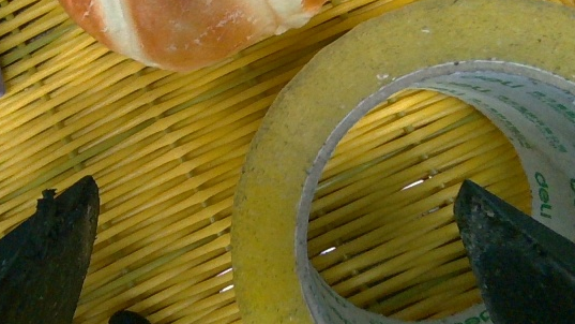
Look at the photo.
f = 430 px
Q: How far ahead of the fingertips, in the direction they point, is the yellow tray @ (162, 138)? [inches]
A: Approximately 1.7 inches.
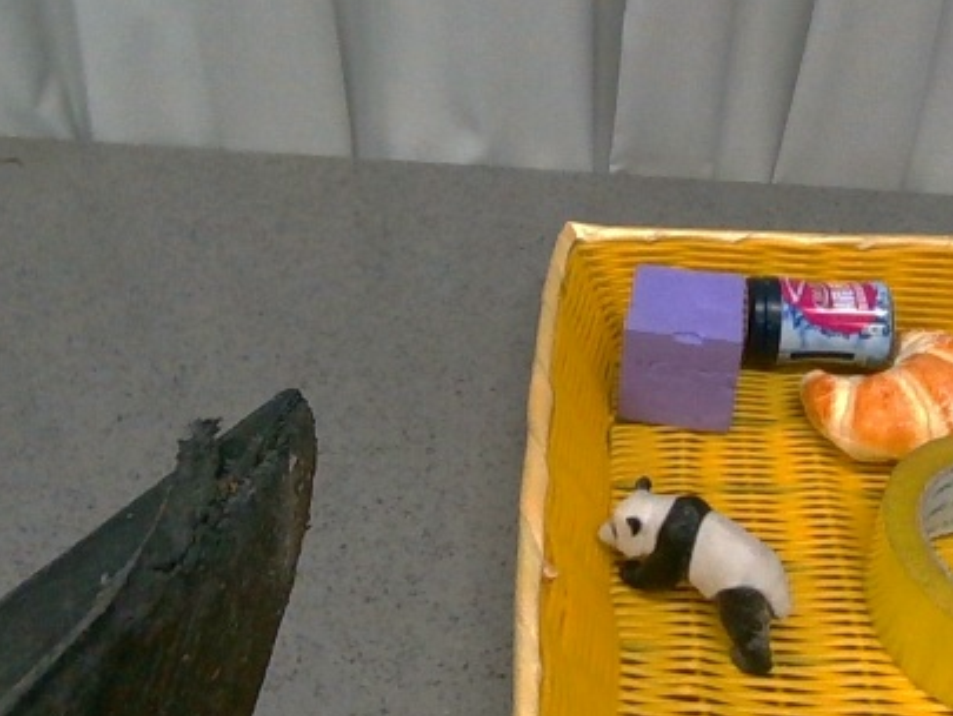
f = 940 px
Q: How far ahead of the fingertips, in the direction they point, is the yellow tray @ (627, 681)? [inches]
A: Approximately 6.0 inches.
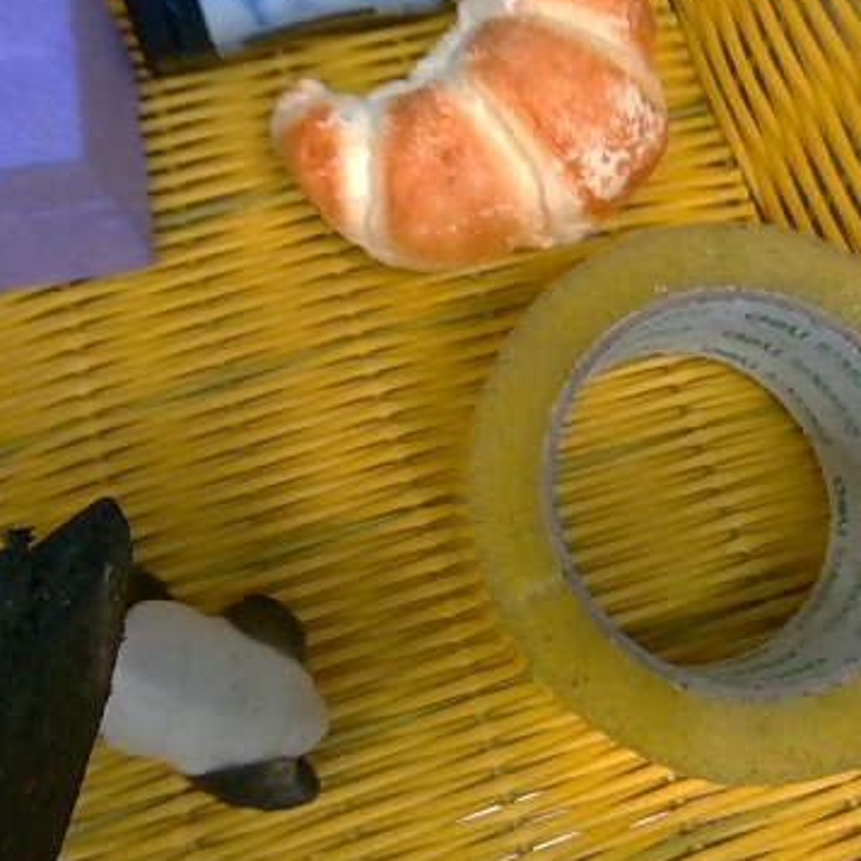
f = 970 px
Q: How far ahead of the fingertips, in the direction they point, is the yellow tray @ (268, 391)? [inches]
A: Approximately 4.8 inches.
